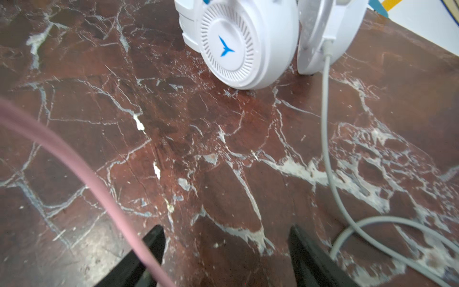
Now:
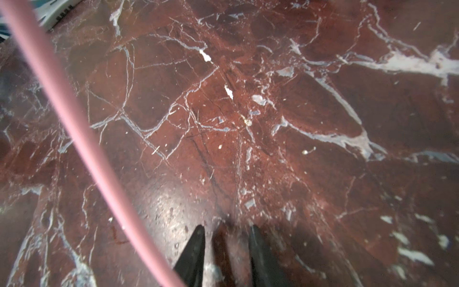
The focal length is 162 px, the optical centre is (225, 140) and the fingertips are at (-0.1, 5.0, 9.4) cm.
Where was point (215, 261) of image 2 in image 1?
out of view
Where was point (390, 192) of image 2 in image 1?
[273, 286]
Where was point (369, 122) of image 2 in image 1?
[266, 218]
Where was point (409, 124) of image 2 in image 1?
[290, 223]
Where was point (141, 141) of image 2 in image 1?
[41, 221]
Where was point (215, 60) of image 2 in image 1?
[148, 131]
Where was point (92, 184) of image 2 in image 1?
out of view
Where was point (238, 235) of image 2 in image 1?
out of view
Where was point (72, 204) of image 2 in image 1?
out of view
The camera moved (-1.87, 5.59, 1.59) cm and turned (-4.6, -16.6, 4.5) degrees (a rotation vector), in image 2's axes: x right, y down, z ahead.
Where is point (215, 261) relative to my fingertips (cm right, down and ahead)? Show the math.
Match in image 1: out of view, so can't triangulate
Estimated depth ≈ 10.0 cm
Right of the camera ≈ -0.6 cm
Down from the camera ≈ 7.0 cm
From the fingertips = (right, down, depth) - fingertips = (-0.6, 7.0, 10.0) - (-0.1, 5.0, 9.4) = (-0.5, 2.0, 0.6) cm
Is that point where the fingertips would close? no
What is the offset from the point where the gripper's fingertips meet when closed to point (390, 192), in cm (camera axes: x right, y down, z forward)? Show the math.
Match in image 1: (273, 286)
Lens distortion: small, but non-square pixels can throw off triangulation
Estimated depth ≈ 8.9 cm
Right of the camera ≈ 9.2 cm
Down from the camera ≈ 2.7 cm
From the fingertips = (right, down, depth) - fingertips = (9.2, 2.7, 8.9) - (-0.1, 5.0, 9.4) = (9.3, -2.3, -0.5) cm
Is that point where the fingertips would close? no
